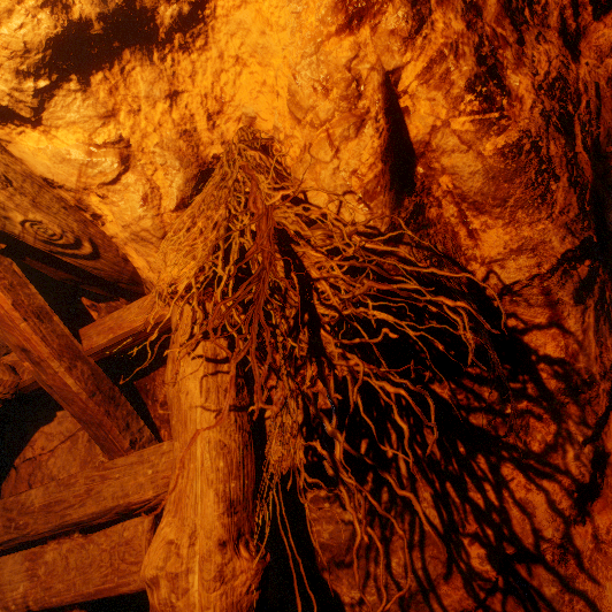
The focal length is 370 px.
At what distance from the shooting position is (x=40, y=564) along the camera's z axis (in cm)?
180

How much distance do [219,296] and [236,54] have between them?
938 mm

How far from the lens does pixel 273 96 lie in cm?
135

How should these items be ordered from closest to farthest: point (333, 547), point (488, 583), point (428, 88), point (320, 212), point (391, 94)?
point (320, 212), point (428, 88), point (391, 94), point (488, 583), point (333, 547)

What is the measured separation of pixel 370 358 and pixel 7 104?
163cm

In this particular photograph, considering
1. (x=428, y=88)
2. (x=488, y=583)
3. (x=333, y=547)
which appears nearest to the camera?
(x=428, y=88)

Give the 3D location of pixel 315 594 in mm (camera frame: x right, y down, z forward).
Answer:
(41, 1133, 1535)

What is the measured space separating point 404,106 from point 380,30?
0.24 meters

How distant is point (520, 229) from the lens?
1188mm

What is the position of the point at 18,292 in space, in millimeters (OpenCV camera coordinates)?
(-1348, -69, 1745)

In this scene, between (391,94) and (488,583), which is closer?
(391,94)

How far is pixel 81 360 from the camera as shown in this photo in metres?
1.91

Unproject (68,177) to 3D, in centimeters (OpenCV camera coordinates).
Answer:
(-91, -50, 140)

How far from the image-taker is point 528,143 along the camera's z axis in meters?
1.12

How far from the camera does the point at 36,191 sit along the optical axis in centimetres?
145

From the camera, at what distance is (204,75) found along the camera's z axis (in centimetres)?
136

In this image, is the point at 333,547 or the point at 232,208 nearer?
the point at 232,208

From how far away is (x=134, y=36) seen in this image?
1201 millimetres

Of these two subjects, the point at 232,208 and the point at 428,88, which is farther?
the point at 232,208

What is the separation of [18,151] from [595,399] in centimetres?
220

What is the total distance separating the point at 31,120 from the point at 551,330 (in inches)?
73.7

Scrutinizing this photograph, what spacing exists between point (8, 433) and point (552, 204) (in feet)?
10.8

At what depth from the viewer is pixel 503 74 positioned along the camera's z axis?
3.66 feet
